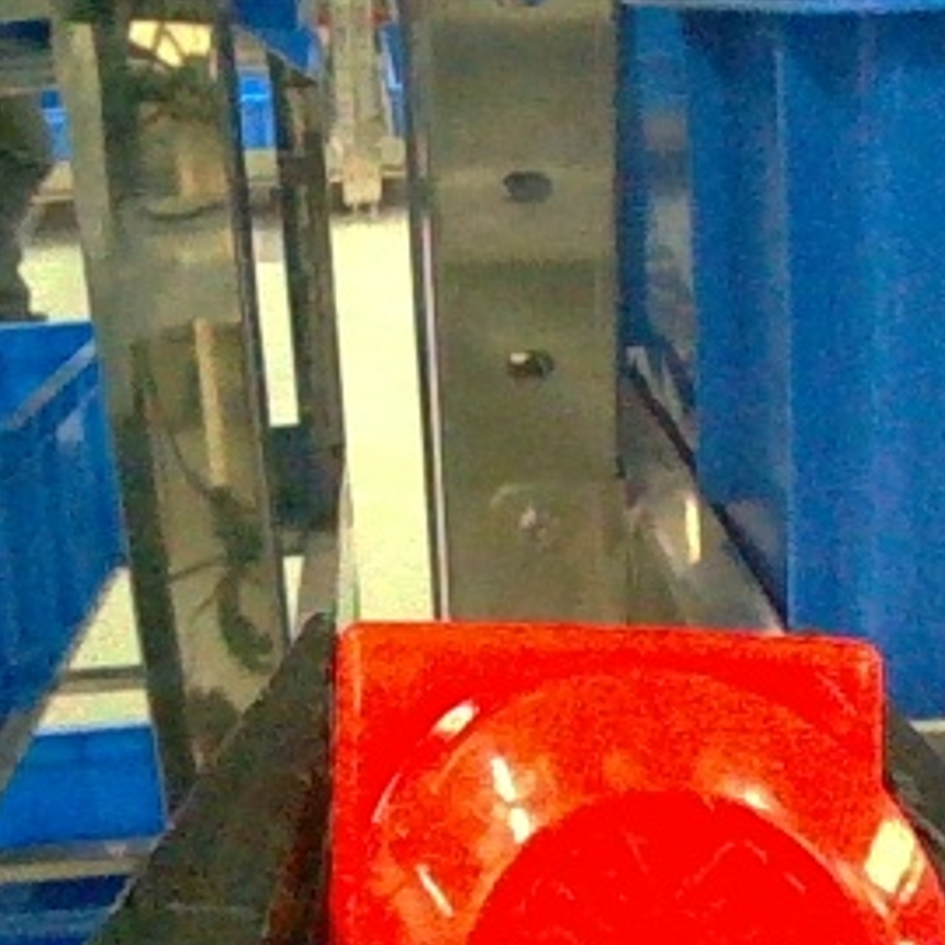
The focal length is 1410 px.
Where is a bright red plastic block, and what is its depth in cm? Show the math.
Pixel: (638, 908)
Edges: (334, 889), (939, 889)
Apparent size = 939 - 334 = 605 px
Real size: about 2.9 cm
Depth = focal length * real size / apparent size = 1410 * 2.9 / 605 = 6.8 cm
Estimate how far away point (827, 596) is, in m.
0.312
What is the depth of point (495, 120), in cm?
35.2
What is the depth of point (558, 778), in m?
0.068
